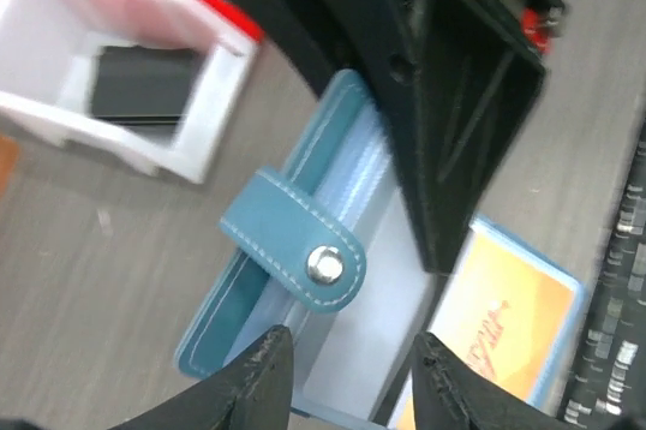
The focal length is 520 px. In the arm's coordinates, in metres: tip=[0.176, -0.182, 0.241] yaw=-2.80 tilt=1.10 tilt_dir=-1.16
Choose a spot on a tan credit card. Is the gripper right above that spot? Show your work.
Tan credit card: pixel (512, 296)
Spot straight below the gripper: (361, 345)
Error right in the image ≈ 0.058 m
Error up in the image ≈ 0.022 m
Image right, in the arm's axes = (cos(yaw), sin(yaw)) = (cos(-2.80), sin(-2.80)) = (-0.942, -0.335)
Image up, in the arm's axes = (-sin(yaw), cos(yaw)) = (0.335, -0.942)
Move = error right × image right + error up × image up = 0.058 × (-0.942, -0.335) + 0.022 × (0.335, -0.942) = (-0.047, -0.040) m
Goal = tip + move = (0.176, -0.182) + (-0.047, -0.040) = (0.129, -0.222) m
Distance to move = √((-0.047)² + (-0.040)²) = 0.062 m
Lined up (within 0.02 m)? 0.062 ≥ 0.02, so no
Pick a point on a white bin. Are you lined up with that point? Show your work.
White bin: pixel (52, 22)
Spot straight below the gripper: (361, 345)
Error right in the image ≈ -0.273 m
Error up in the image ≈ 0.277 m
Image right, in the arm's axes = (cos(yaw), sin(yaw)) = (cos(-2.80), sin(-2.80)) = (-0.942, -0.335)
Image up, in the arm's axes = (-sin(yaw), cos(yaw)) = (0.335, -0.942)
Move = error right × image right + error up × image up = -0.273 × (-0.942, -0.335) + 0.277 × (0.335, -0.942) = (0.350, -0.169) m
Goal = tip + move = (0.176, -0.182) + (0.350, -0.169) = (0.526, -0.351) m
Distance to move = √(0.350² + (-0.169)²) = 0.389 m
Lined up (within 0.02 m)? 0.389 ≥ 0.02, so no
